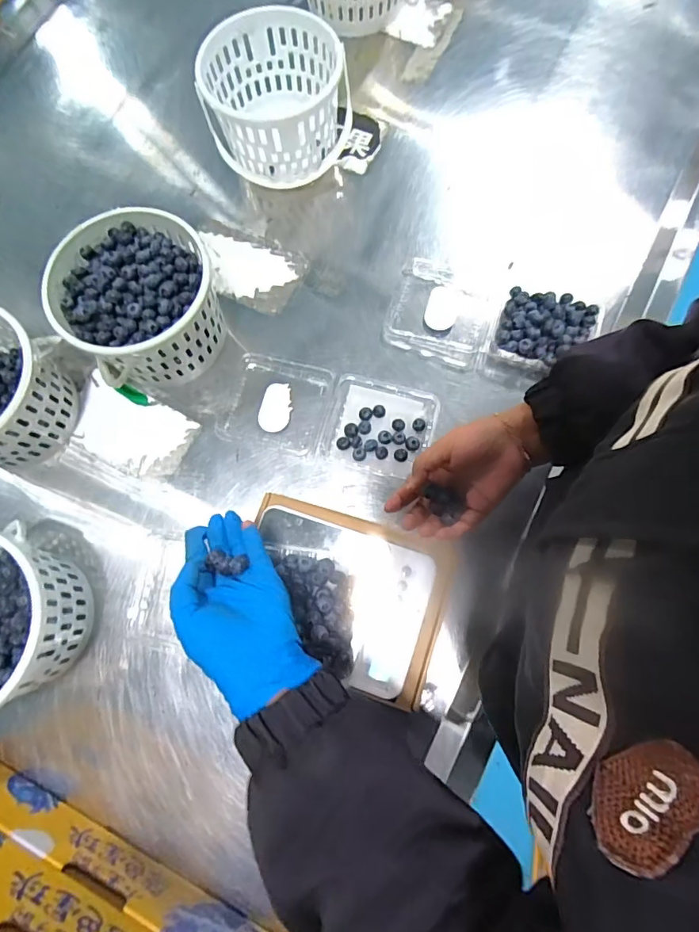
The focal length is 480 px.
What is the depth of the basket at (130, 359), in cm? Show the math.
Opposite edges: (41, 303), (220, 304)
Real size ≈ 21.1 cm
Size in the image = √((220 - 41)² + (304 - 303)²) = 179 px
Depth = focal length × real size / size in the image = 480 × 21.1 / 179 = 56.6 cm
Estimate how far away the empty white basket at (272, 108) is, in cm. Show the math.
Opposite edges: (272, 5), (272, 189)
Real size ≈ 24.6 cm
Size in the image = 189 - 5 = 184 px
Depth = focal length × real size / size in the image = 480 × 24.6 / 184 = 64.2 cm
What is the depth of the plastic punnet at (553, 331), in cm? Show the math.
Opposite edges: (500, 313), (589, 339)
Real size ≈ 11.4 cm
Size in the image = √((589 - 500)² + (339 - 313)²) = 93 px
Depth = focal length × real size / size in the image = 480 × 11.4 / 93 = 58.8 cm
